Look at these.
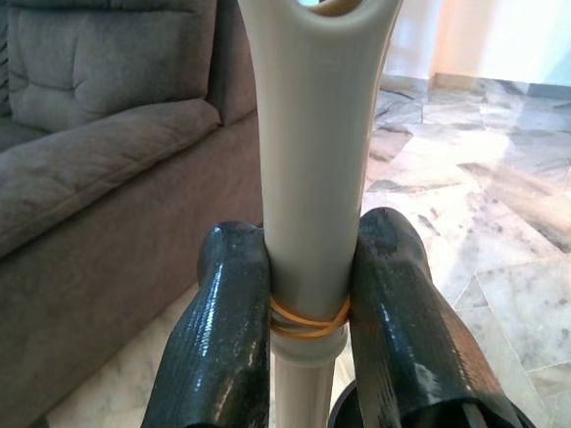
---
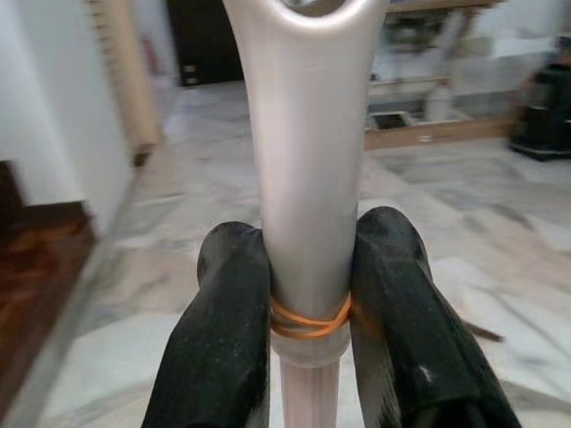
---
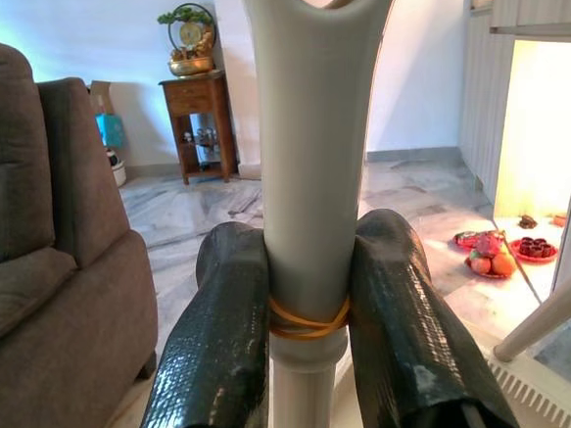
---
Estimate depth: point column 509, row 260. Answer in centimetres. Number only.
134.1
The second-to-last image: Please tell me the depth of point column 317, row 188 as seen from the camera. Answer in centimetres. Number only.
7.4
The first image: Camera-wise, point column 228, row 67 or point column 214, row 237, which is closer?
point column 214, row 237
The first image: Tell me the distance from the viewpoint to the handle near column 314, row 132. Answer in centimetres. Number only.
6.6
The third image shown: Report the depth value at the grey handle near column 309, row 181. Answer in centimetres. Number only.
7.6
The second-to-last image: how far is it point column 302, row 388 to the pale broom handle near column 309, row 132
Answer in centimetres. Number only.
7.8
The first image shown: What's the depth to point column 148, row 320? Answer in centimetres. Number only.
92.2
